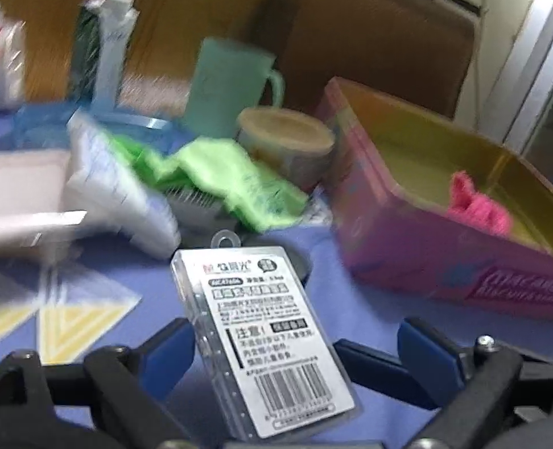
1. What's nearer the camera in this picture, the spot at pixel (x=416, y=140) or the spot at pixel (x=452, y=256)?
spot at pixel (x=452, y=256)
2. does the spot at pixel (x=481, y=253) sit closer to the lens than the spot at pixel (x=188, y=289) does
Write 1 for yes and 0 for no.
0
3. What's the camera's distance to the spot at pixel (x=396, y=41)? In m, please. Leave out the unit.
0.527
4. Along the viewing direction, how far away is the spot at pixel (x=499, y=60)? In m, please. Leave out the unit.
0.647
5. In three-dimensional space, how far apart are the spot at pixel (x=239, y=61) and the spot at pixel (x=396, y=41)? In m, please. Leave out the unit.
0.253
